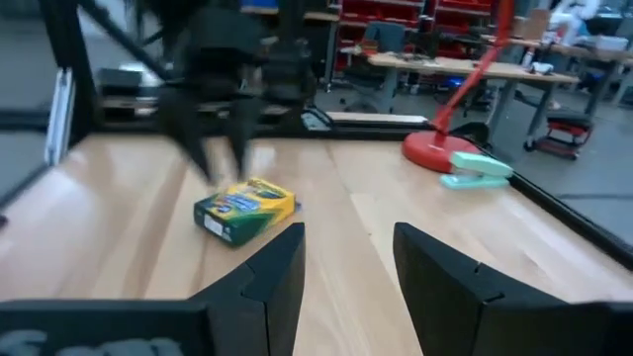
Give the true size of the box seen at column 244, row 209 along its longest axis. [centimetres]
10.6
